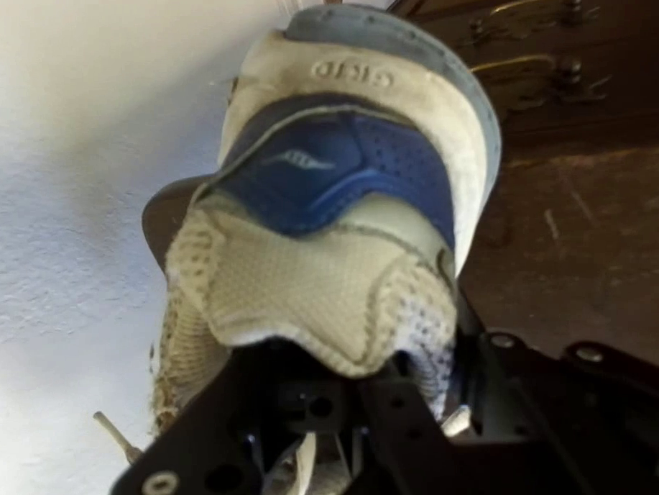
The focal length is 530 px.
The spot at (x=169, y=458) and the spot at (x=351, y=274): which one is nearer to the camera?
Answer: spot at (x=169, y=458)
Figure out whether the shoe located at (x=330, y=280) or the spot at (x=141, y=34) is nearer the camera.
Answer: shoe located at (x=330, y=280)
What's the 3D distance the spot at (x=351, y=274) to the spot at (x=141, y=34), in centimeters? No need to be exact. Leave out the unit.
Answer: 53
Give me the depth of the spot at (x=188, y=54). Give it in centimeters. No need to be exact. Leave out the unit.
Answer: 61
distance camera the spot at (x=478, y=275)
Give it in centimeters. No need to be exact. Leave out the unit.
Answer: 21
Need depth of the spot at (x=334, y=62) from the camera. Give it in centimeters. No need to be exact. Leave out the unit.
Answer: 14
